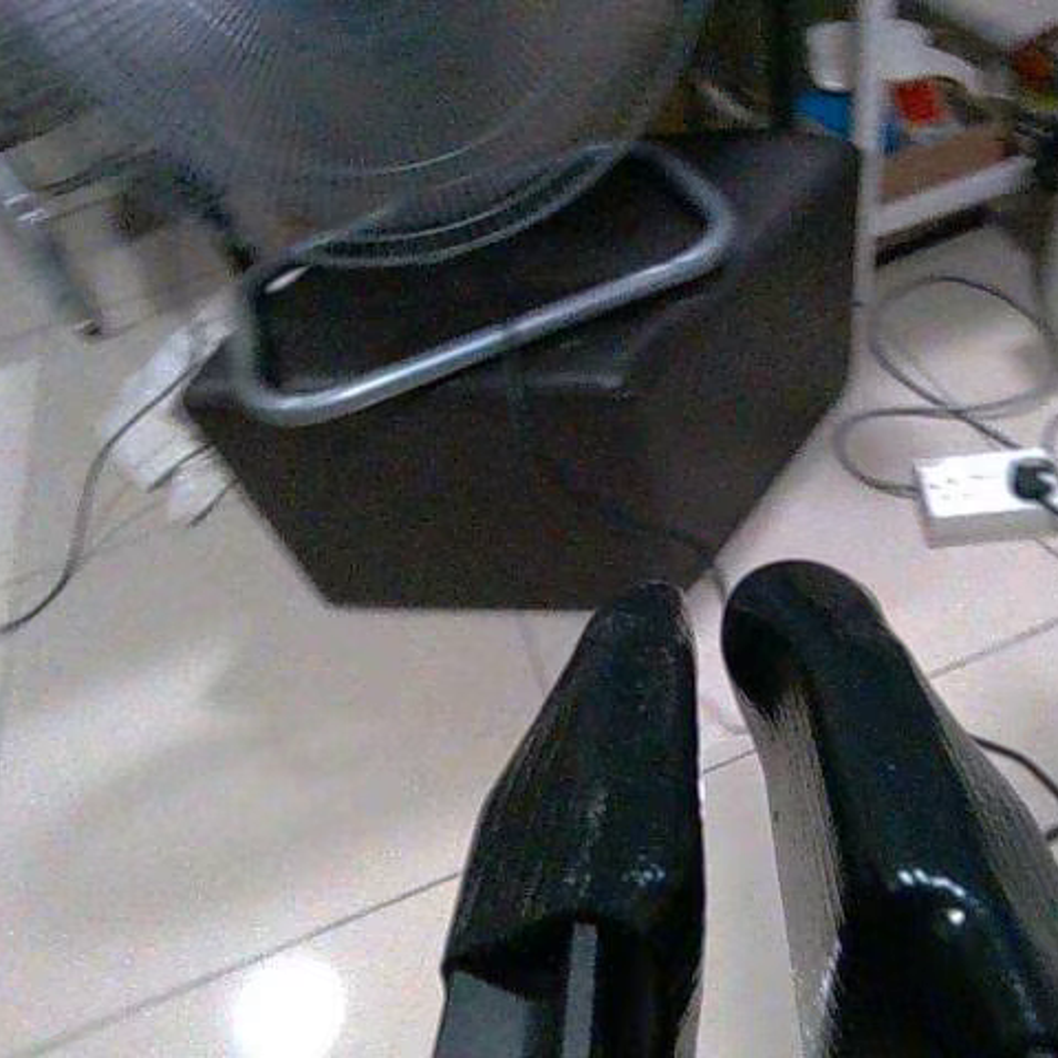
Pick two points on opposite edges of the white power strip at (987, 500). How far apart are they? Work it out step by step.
True span ≈ 8.9 cm
Endpoints: (983, 455), (992, 541)
Span in pixels = √((992 − 983)² + (541 − 455)²) = 86 px
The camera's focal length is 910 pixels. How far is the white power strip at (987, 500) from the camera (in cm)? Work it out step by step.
Depth = focal length × true span ÷ span in pixels = 910 × 8.9 ÷ 86 = 94.2 cm
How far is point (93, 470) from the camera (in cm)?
111.9
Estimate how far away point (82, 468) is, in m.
1.160
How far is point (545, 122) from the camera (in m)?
0.621
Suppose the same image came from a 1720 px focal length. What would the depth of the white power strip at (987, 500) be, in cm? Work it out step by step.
Depth = focal length × true span ÷ span in pixels = 1720 × 8.9 ÷ 86 = 178.0 cm
